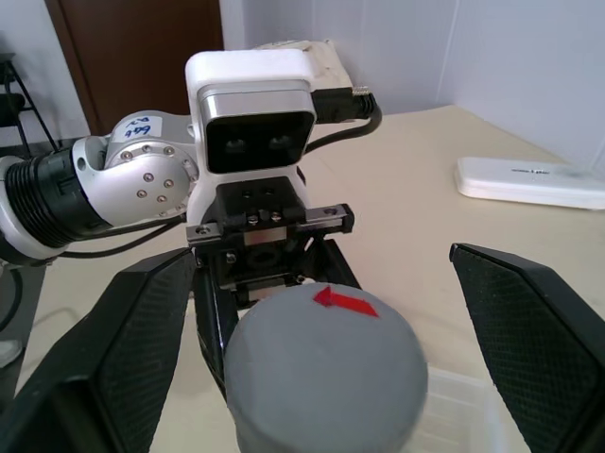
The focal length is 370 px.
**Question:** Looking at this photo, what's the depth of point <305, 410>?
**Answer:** ~7.1 cm.

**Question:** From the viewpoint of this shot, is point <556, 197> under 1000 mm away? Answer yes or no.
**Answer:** Yes.

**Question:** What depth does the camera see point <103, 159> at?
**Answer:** ~22.7 cm.

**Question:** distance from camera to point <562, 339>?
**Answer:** ~6.2 cm.

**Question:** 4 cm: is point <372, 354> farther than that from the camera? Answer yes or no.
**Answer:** Yes.

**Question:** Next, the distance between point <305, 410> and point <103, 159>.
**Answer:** ~21.1 cm.

